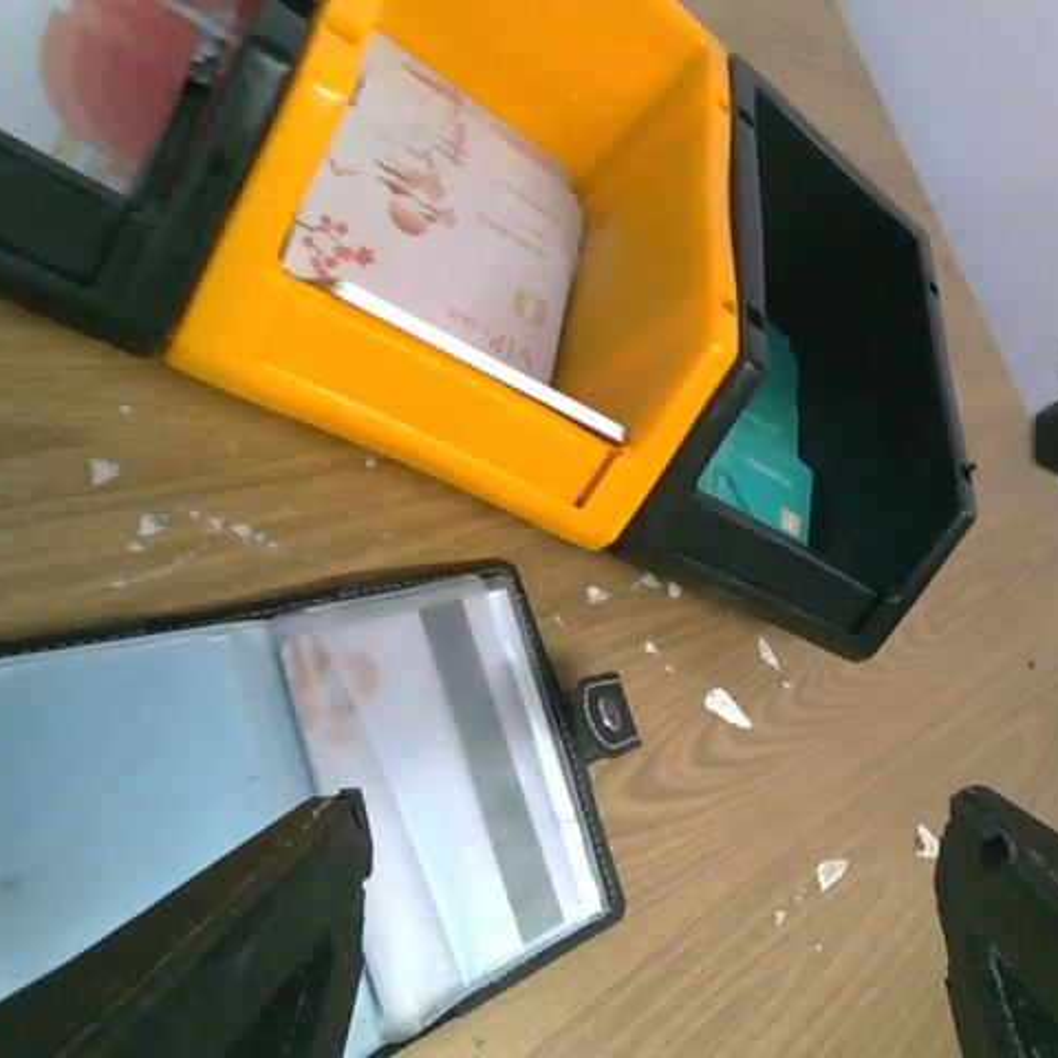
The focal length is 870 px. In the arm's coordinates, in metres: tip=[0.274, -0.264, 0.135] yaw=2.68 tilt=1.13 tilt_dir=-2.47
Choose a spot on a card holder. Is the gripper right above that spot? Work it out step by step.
Card holder: pixel (115, 759)
Where the gripper would land: (245, 930)
Error right in the image ≈ -0.034 m
Error up in the image ≈ 0.026 m
Image right, in the arm's axes = (cos(yaw), sin(yaw)) = (cos(2.68), sin(2.68)) = (-0.895, 0.445)
Image up, in the arm's axes = (-sin(yaw), cos(yaw)) = (-0.445, -0.895)
Move = error right × image right + error up × image up = -0.034 × (-0.895, 0.445) + 0.026 × (-0.445, -0.895) = (0.019, -0.038) m
Target = tip + move = (0.274, -0.264) + (0.019, -0.038) = (0.293, -0.302) m
Distance to move = √(0.019² + (-0.038)²) = 0.042 m
Lined up (within 0.02 m)? 0.042 ≥ 0.02, so no
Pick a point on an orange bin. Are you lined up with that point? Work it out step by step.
Orange bin: pixel (616, 82)
Where the gripper would land: (245, 930)
Error right in the image ≈ 0.049 m
Error up in the image ≈ 0.271 m
Image right, in the arm's axes = (cos(yaw), sin(yaw)) = (cos(2.68), sin(2.68)) = (-0.895, 0.445)
Image up, in the arm's axes = (-sin(yaw), cos(yaw)) = (-0.445, -0.895)
Move = error right × image right + error up × image up = 0.049 × (-0.895, 0.445) + 0.271 × (-0.445, -0.895) = (-0.164, -0.221) m
Target = tip + move = (0.274, -0.264) + (-0.164, -0.221) = (0.110, -0.485) m
Distance to move = √((-0.164)² + (-0.221)²) = 0.275 m
Lined up (within 0.02 m)? 0.275 ≥ 0.02, so no
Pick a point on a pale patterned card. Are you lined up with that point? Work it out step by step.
Pale patterned card: pixel (435, 210)
Where the gripper would land: (245, 930)
Error right in the image ≈ 0.006 m
Error up in the image ≈ 0.201 m
Image right, in the arm's axes = (cos(yaw), sin(yaw)) = (cos(2.68), sin(2.68)) = (-0.895, 0.445)
Image up, in the arm's axes = (-sin(yaw), cos(yaw)) = (-0.445, -0.895)
Move = error right × image right + error up × image up = 0.006 × (-0.895, 0.445) + 0.201 × (-0.445, -0.895) = (-0.095, -0.177) m
Target = tip + move = (0.274, -0.264) + (-0.095, -0.177) = (0.179, -0.441) m
Distance to move = √((-0.095)² + (-0.177)²) = 0.201 m
Lined up (within 0.02 m)? 0.201 ≥ 0.02, so no
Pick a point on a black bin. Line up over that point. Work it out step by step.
Black bin: pixel (832, 258)
Where the gripper would land: (245, 930)
Error right in the image ≈ 0.165 m
Error up in the image ≈ 0.263 m
Image right, in the arm's axes = (cos(yaw), sin(yaw)) = (cos(2.68), sin(2.68)) = (-0.895, 0.445)
Image up, in the arm's axes = (-sin(yaw), cos(yaw)) = (-0.445, -0.895)
Move = error right × image right + error up × image up = 0.165 × (-0.895, 0.445) + 0.263 × (-0.445, -0.895) = (-0.265, -0.162) m
Target = tip + move = (0.274, -0.264) + (-0.265, -0.162) = (0.009, -0.426) m
Distance to move = √((-0.265)² + (-0.162)²) = 0.311 m
Lined up before moving (within 0.02 m)? 0.311 ≥ 0.02, so no
